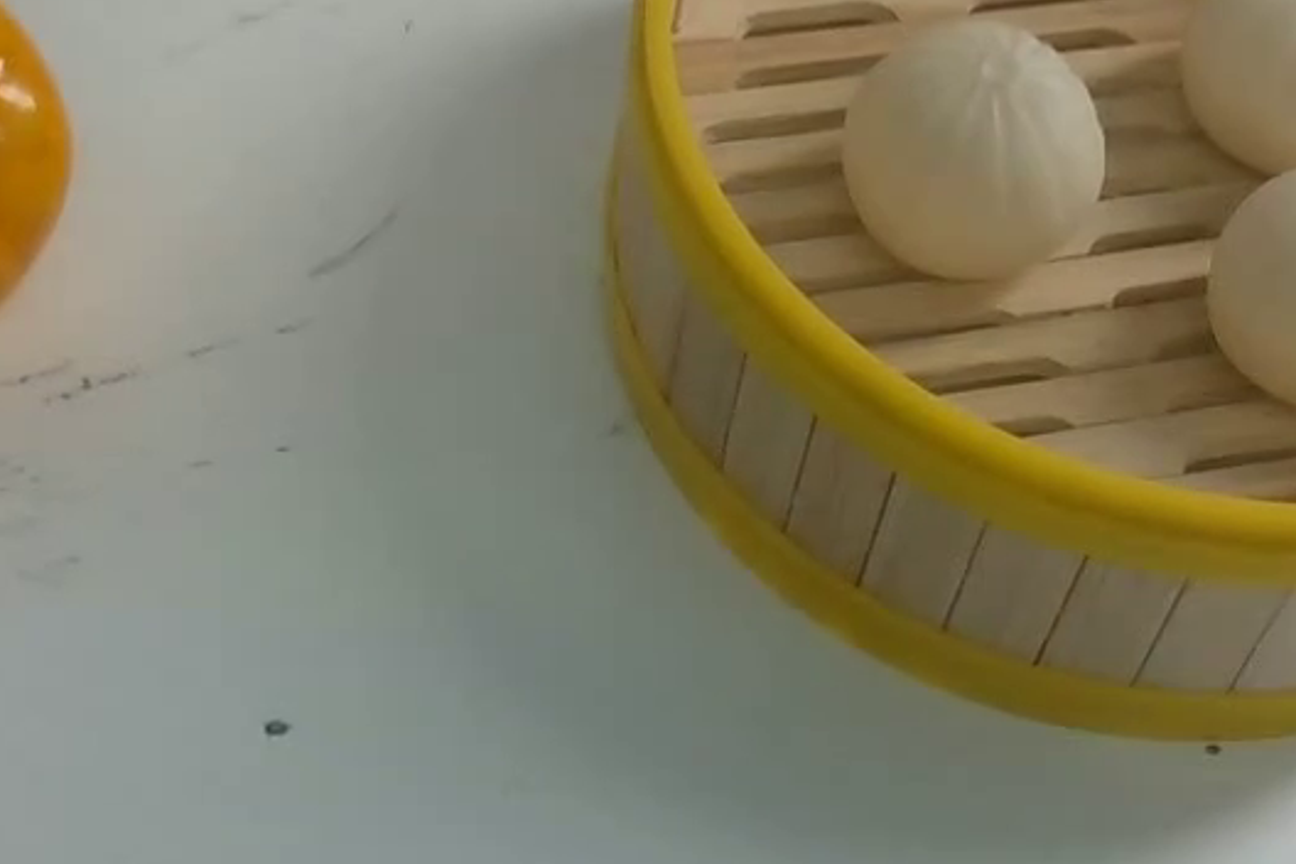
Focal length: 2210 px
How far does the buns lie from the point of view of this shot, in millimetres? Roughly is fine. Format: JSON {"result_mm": 405}
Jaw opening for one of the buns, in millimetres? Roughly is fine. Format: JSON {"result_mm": 48}
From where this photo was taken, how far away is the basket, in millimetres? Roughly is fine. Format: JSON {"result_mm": 363}
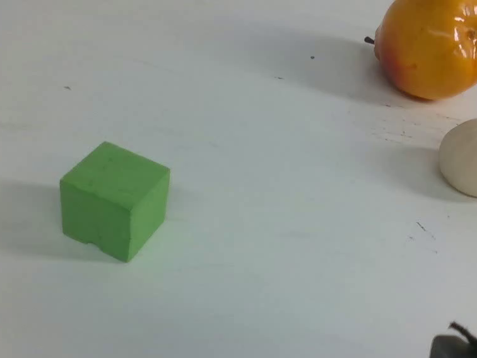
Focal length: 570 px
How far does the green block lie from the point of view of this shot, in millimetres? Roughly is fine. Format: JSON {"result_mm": 236}
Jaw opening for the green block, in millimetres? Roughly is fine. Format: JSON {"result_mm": 52}
